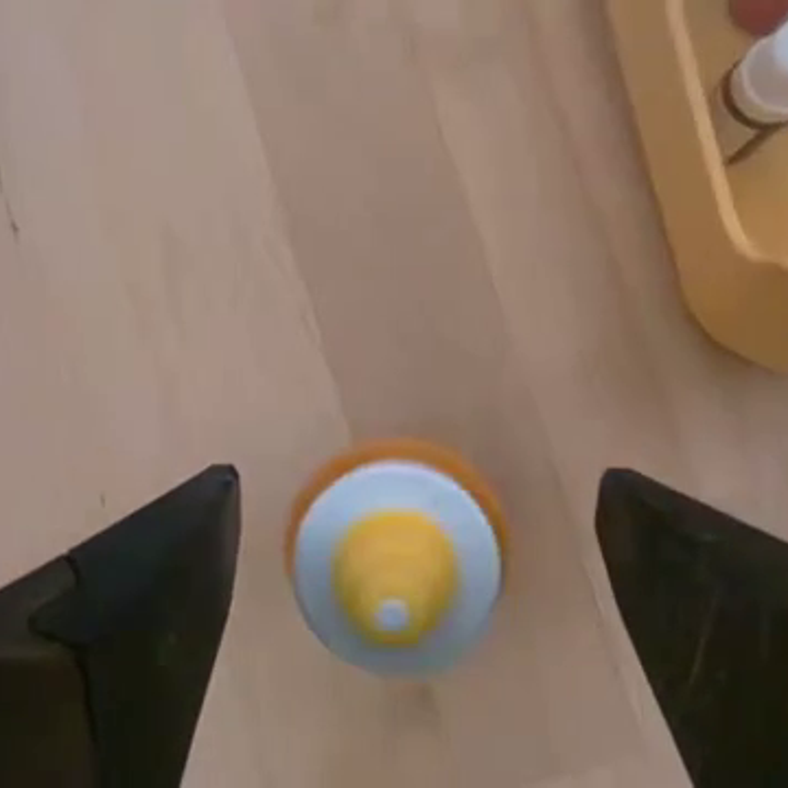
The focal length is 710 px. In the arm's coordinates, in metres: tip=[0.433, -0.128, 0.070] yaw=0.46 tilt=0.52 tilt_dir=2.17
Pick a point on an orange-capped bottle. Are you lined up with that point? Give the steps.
Orange-capped bottle: at (395, 563)
Spot straight below the gripper: (429, 507)
Offset right in the image ≈ -0.004 m
Offset up in the image ≈ -0.006 m
Image right, in the arm's axes = (cos(yaw), sin(yaw)) = (cos(0.46), sin(0.46)) = (0.896, 0.444)
Image up, in the arm's axes = (-sin(yaw), cos(yaw)) = (-0.444, 0.896)
Move = offset right × image right + offset up × image up = -0.004 × (0.896, 0.444) + (-0.006) × (-0.444, 0.896) = (-0.001, -0.007) m
Goal = tip + move = (0.433, -0.128) + (-0.001, -0.007) = (0.432, -0.135) m
Distance to move = √((-0.001)² + (-0.007)²) = 0.007 m
Lined up (within 0.02 m)? 0.007 < 0.02, so yes
